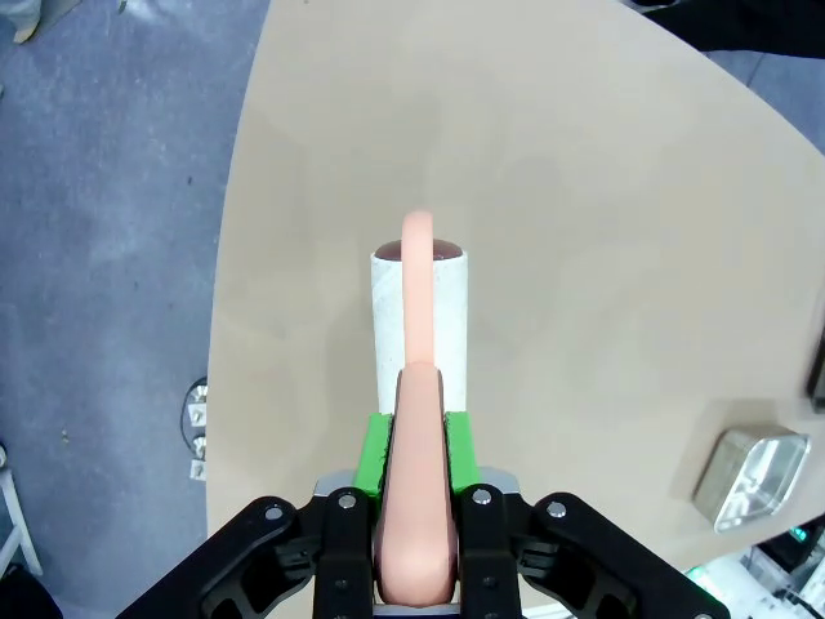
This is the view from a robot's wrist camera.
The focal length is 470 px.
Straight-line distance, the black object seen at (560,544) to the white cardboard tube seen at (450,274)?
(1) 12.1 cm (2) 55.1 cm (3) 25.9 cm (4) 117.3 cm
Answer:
(1)
